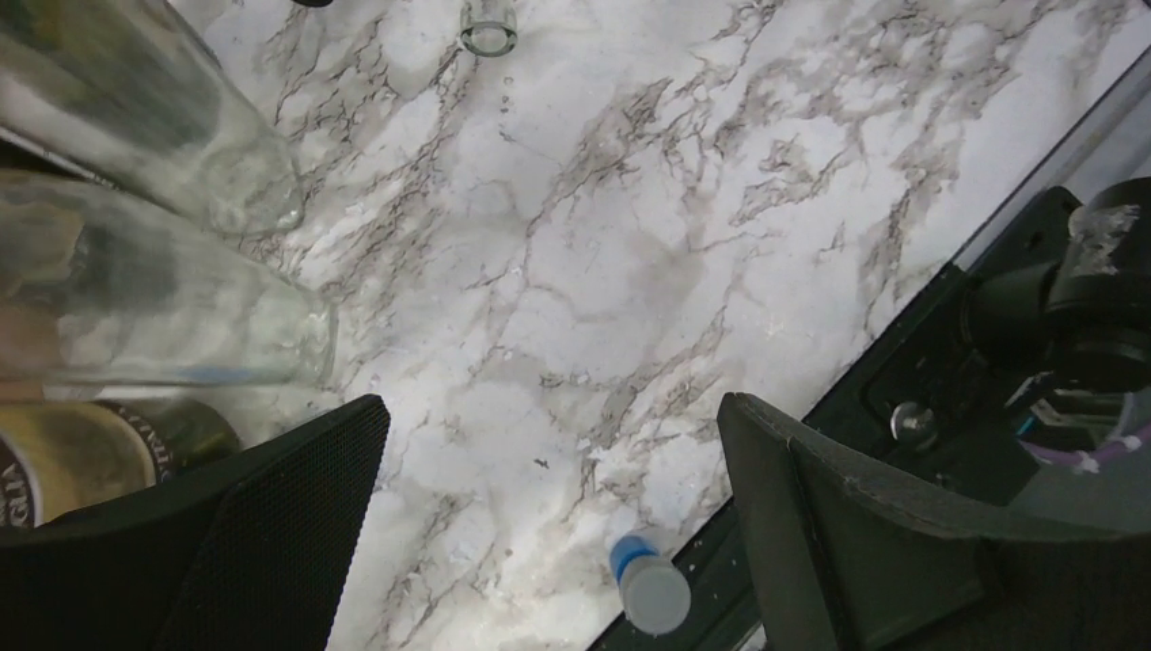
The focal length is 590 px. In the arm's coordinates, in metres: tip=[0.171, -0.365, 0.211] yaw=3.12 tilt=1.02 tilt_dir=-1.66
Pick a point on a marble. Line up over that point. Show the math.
Marble: at (637, 210)
Going straight down, the gripper lands at: (531, 412)
Offset right in the picture: about 0.062 m
Offset up in the picture: about 0.121 m
Picture right, in the arm's axes = (cos(yaw), sin(yaw)) = (cos(3.12), sin(3.12)) = (-1.000, 0.022)
Picture up, in the arm's axes = (-sin(yaw), cos(yaw)) = (-0.022, -1.000)
Move = offset right * picture right + offset up * picture up = 0.062 * (-1.000, 0.022) + 0.121 * (-0.022, -1.000) = (-0.065, -0.120) m
Target = tip + move = (0.171, -0.365) + (-0.065, -0.120) = (0.106, -0.485) m
Distance to move = sqrt((-0.065)^2 + (-0.120)^2) = 0.136 m
Already lined up (within 0.02 m)? 0.136 >= 0.02, so no
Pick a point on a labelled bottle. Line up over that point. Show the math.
Labelled bottle: at (86, 450)
Going straight down, the gripper lands at: (531, 412)
Offset right in the picture: about -0.162 m
Offset up in the picture: about -0.014 m
Picture right, in the arm's axes = (cos(yaw), sin(yaw)) = (cos(3.12), sin(3.12)) = (-1.000, 0.022)
Picture up, in the arm's axes = (-sin(yaw), cos(yaw)) = (-0.022, -1.000)
Move = offset right * picture right + offset up * picture up = -0.162 * (-1.000, 0.022) + (-0.014) * (-0.022, -1.000) = (0.162, 0.010) m
Target = tip + move = (0.171, -0.365) + (0.162, 0.010) = (0.333, -0.355) m
Distance to move = sqrt(0.162^2 + 0.010^2) = 0.162 m
Already lined up (within 0.02 m)? 0.162 >= 0.02, so no
